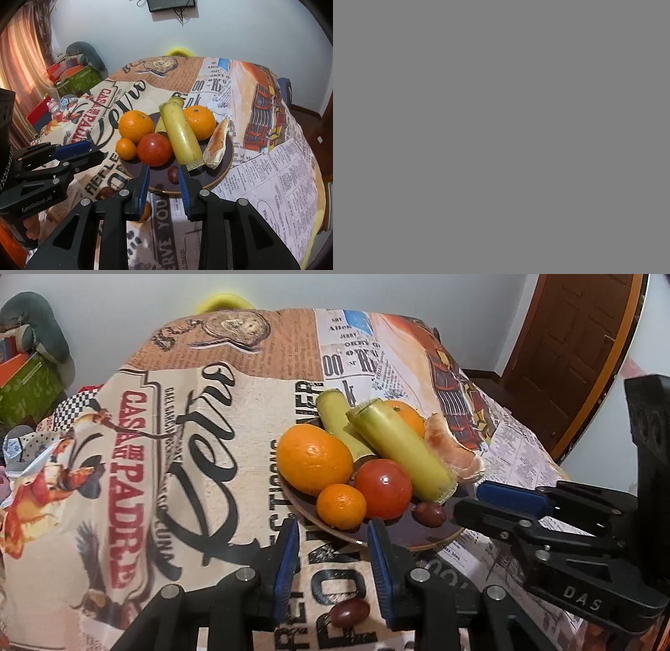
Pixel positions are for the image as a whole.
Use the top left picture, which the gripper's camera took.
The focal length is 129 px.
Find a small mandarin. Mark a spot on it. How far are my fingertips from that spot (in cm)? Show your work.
Where the fingertips would meet: at (164, 173), depth: about 12.9 cm
Small mandarin: at (126, 149), depth: about 17.5 cm
Forward = object depth - fingertip depth = 17.5 - 12.9 = 4.6 cm
Right of the fingertips: about -5.2 cm
Down from the fingertips: about -2.0 cm
Total distance = sqrt(forward^2 + right^2 + down^2) = sqrt(4.6^2 + (-5.2)^2 + (-2.0)^2) = 7.2 cm
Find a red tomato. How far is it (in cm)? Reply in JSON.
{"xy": [154, 149], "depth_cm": 17.0}
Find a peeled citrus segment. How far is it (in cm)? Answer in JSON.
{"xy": [216, 144], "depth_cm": 16.8}
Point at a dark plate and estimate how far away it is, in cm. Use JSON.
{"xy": [226, 162], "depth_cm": 16.9}
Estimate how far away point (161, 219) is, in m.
0.142
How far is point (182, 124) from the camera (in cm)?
17.7
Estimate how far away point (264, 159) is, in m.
0.167
